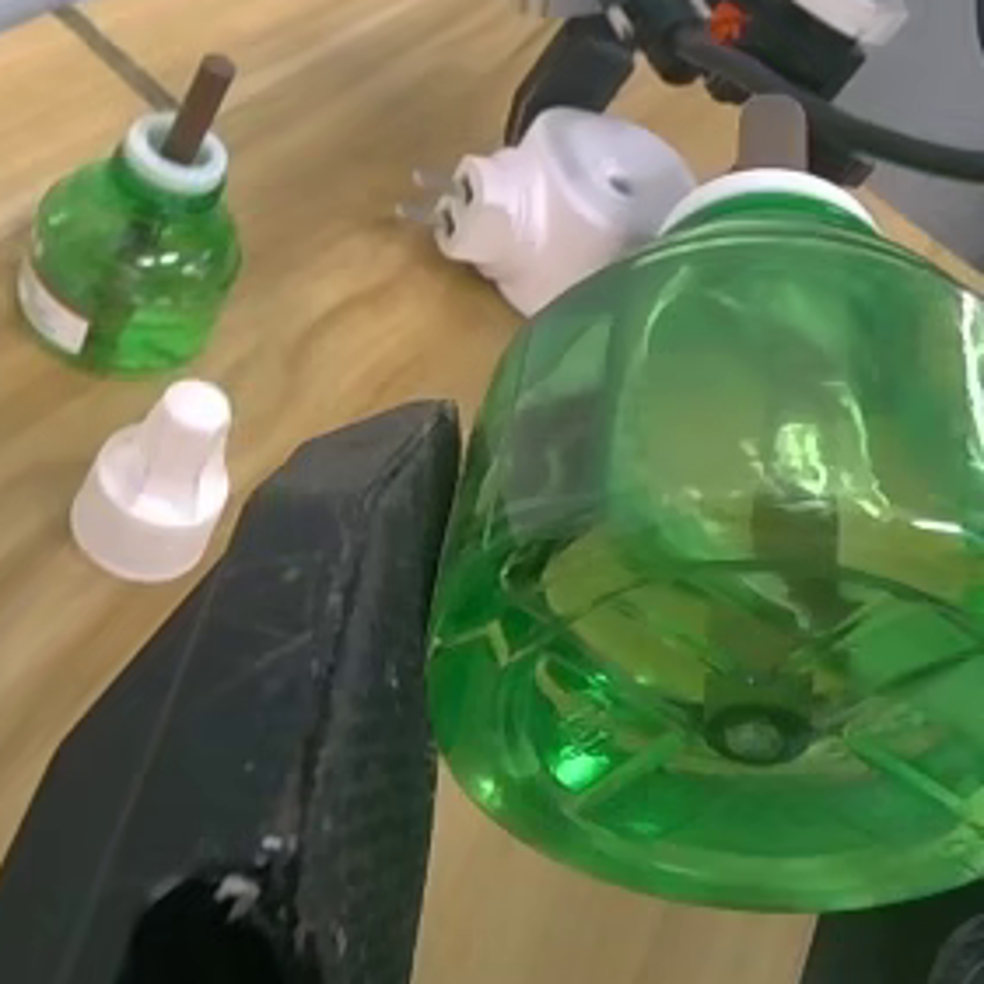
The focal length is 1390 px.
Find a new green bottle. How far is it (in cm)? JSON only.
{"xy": [131, 264], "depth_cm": 31.0}
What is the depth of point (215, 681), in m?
0.066
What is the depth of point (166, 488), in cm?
28.8
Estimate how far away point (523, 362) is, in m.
0.096
